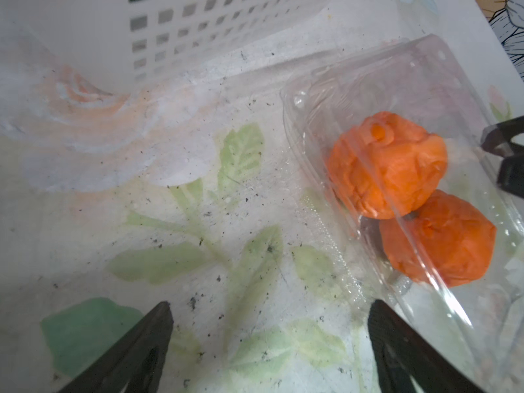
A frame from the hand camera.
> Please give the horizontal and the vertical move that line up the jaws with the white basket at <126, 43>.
Left by 6 cm, up by 10 cm
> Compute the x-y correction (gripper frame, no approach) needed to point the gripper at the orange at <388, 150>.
Right by 7 cm, up by 5 cm
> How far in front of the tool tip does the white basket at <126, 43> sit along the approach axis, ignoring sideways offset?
4 cm
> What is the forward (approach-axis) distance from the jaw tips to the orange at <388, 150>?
7 cm
